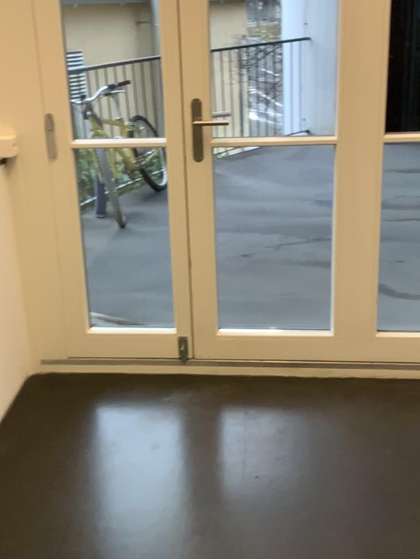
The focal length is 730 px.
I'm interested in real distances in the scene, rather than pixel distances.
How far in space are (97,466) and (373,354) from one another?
3.80ft

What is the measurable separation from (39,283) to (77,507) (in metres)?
0.99

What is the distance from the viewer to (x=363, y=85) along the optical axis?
8.34ft

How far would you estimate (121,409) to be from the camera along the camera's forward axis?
9.05 ft

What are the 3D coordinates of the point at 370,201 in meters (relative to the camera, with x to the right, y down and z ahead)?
(0.60, -0.29, 2.72)

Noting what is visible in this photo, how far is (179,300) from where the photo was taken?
287 centimetres

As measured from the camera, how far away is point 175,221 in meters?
2.75

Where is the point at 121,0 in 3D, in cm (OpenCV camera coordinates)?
(-53, -168, 429)

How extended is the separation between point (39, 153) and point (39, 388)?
93 cm

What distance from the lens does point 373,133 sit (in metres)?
2.61

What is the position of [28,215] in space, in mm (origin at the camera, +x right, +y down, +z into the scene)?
(-691, -247, 2761)

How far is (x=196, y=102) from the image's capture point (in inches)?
102

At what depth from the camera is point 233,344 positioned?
2.91 meters

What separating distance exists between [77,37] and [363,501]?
312 centimetres

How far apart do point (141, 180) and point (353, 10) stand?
243 centimetres

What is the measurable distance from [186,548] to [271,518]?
27 centimetres

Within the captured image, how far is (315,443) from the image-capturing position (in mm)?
2509

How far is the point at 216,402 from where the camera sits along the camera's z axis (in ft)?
9.15
